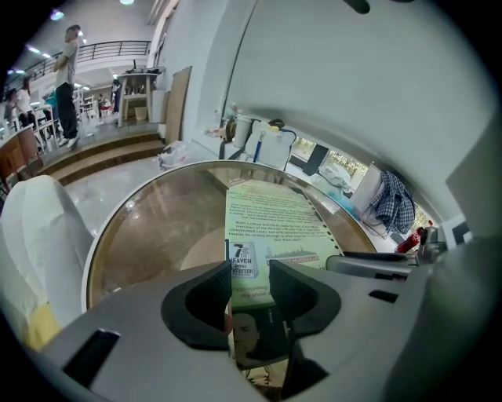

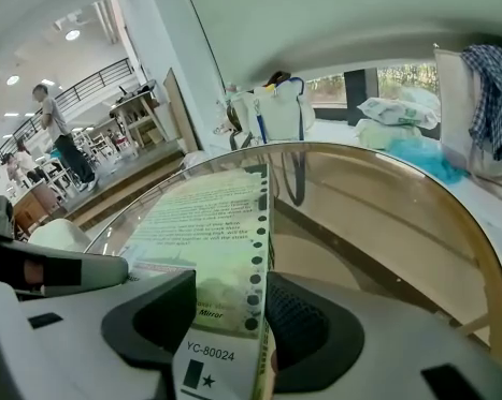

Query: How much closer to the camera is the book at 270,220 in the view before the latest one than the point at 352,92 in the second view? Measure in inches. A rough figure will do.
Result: 11 inches
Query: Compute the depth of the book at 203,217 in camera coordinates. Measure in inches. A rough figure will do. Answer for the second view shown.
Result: roughly 6 inches
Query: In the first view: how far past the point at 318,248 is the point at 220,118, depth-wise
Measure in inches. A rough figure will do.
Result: roughly 31 inches
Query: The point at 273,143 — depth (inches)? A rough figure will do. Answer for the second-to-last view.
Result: roughly 21 inches
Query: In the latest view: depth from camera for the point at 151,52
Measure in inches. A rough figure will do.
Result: roughly 48 inches
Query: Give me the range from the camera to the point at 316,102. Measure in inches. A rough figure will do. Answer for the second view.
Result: roughly 27 inches
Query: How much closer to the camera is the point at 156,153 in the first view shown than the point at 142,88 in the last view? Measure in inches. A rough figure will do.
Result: 20 inches
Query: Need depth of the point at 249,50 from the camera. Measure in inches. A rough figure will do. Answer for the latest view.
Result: roughly 24 inches
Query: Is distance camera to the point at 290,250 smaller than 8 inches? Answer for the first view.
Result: yes
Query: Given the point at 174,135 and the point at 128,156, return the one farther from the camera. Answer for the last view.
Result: the point at 128,156
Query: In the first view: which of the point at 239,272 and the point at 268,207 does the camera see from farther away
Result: the point at 268,207
